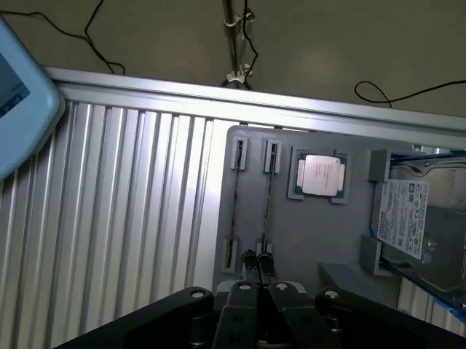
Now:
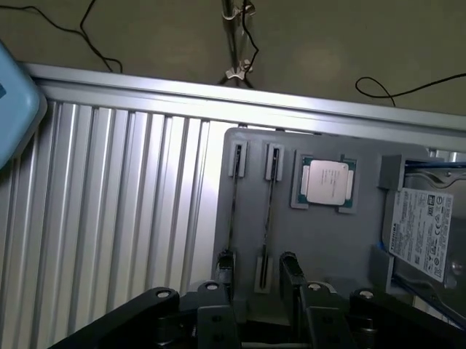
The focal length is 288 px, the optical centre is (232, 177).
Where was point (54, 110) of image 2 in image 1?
[70, 110]
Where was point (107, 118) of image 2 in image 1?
[119, 117]
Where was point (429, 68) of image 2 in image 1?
[425, 72]
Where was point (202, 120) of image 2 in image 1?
[207, 119]
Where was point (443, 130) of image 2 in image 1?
[427, 128]
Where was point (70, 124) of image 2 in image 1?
[85, 123]
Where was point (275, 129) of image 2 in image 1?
[273, 127]
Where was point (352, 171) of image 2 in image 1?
[343, 165]
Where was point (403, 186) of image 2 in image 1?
[389, 177]
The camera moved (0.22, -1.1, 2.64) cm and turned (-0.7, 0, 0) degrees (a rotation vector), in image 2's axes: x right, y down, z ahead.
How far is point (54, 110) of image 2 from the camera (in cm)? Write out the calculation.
Same point in image 1: (70, 110)
Lens distortion: small
Without the rotation = (70, 110) rotated by (0.7, 0, 0) degrees = (70, 106)
Shift in x = 70 - 54 = 16 px
Pixels from centre = 70 - 232 = -162 px
Depth = (focal length * move right - pixels from centre * move ahead) / shift = (288 * 0.22 - (-162) * 2.64) / 16 = (63.36 - (-427.68)) / 16 = 491.04 / 16 = 30.7 cm
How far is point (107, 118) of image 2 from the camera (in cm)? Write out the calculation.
Same point in image 1: (119, 117)
Lens distortion: small
Without the rotation = (119, 117) rotated by (0.7, 0, 0) degrees = (119, 113)
Shift in x = 119 - 107 = 12 px
Pixels from centre = 119 - 232 = -113 px
Depth = (focal length * move right - pixels from centre * move ahead) / shift = (288 * 0.22 - (-113) * 2.64) / 12 = (63.36 - (-298.32)) / 12 = 361.68 / 12 = 30.1 cm
